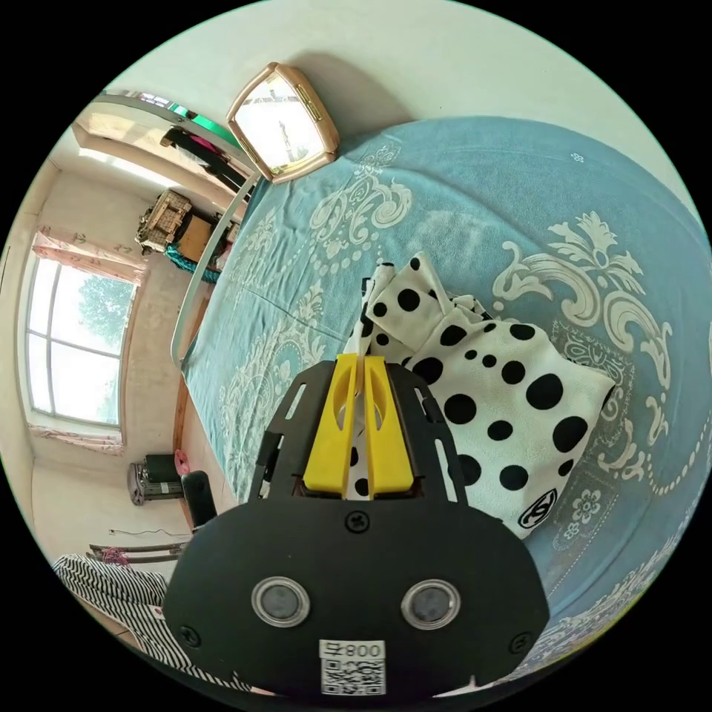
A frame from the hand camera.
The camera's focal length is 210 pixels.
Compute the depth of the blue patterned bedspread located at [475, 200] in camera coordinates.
Approximately 23.8 centimeters
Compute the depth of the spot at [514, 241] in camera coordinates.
Approximately 20.6 centimeters
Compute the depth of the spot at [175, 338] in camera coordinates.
Approximately 76.2 centimeters
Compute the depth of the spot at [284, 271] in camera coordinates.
Approximately 48.4 centimeters
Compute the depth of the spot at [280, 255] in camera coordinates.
Approximately 51.7 centimeters
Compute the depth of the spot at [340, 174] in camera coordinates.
Approximately 44.3 centimeters
